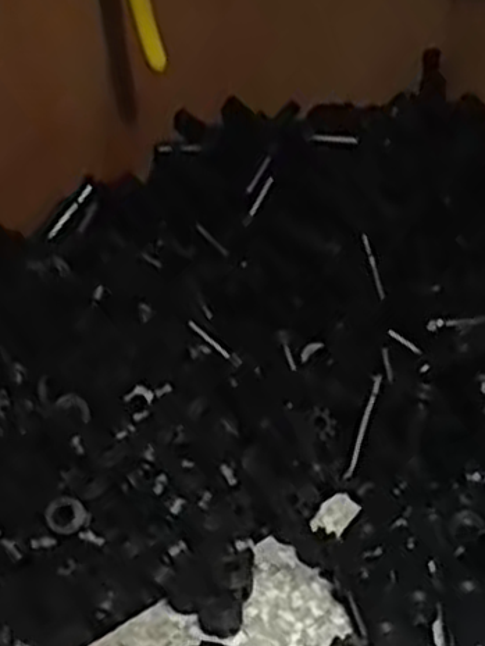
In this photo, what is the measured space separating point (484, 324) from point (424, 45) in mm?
401

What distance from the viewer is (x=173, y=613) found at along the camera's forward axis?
0.463 metres

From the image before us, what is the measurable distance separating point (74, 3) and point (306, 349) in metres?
0.232

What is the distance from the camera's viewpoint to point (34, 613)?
18.18 inches

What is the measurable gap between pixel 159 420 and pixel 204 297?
0.110 metres

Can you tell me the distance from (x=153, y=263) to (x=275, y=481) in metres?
0.177

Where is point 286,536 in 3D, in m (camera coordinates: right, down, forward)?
(0.022, 0.108, 0.501)

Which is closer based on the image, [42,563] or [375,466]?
[42,563]

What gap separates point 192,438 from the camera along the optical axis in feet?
1.700

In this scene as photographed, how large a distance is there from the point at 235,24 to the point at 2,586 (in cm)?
42.0

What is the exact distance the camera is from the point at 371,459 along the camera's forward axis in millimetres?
529

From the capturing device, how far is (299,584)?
47.9 centimetres

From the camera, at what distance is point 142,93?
0.662m

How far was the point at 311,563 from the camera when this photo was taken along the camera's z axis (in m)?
0.492

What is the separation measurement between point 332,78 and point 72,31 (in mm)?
294

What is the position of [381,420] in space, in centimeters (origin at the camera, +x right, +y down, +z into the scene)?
(7.5, 5.3, 54.1)

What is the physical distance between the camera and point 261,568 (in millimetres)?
487

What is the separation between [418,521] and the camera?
0.502m

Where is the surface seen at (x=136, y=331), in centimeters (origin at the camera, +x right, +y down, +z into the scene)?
(-5.7, 0.6, 55.3)
